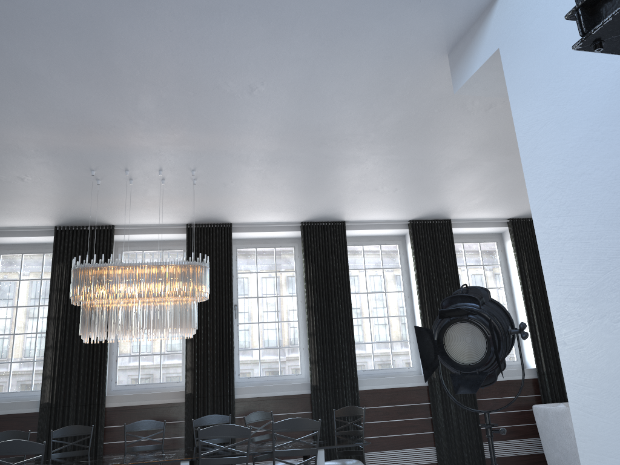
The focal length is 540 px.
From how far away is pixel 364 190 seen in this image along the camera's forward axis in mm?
6257

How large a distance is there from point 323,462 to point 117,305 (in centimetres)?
241

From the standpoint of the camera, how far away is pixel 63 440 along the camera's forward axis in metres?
6.10

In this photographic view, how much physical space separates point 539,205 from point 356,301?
5.00 meters

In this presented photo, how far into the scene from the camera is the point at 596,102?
7.86ft

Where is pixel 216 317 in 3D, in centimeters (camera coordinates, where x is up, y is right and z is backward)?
(-135, -119, -681)

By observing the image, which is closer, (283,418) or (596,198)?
(596,198)

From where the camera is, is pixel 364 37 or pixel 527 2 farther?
pixel 364 37

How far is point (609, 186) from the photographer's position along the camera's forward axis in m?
2.32

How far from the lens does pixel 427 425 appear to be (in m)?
6.82

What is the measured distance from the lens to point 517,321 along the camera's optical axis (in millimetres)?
7778

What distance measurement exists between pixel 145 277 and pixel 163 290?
0.69ft

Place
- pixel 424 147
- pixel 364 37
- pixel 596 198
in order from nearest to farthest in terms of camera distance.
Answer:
pixel 596 198 → pixel 364 37 → pixel 424 147

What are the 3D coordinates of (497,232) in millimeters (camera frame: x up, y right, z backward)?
(-321, 2832, -8108)

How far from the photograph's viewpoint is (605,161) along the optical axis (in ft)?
7.67

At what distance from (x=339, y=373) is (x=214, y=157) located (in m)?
3.33

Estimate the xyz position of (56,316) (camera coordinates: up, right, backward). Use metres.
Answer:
(-1.29, -3.07, -6.51)

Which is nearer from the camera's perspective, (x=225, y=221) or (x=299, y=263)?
(x=225, y=221)

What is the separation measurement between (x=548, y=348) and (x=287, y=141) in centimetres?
487

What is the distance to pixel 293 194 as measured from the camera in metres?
6.23

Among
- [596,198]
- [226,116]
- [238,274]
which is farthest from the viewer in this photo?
[238,274]

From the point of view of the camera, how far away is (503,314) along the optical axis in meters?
2.20

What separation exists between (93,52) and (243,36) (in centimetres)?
97
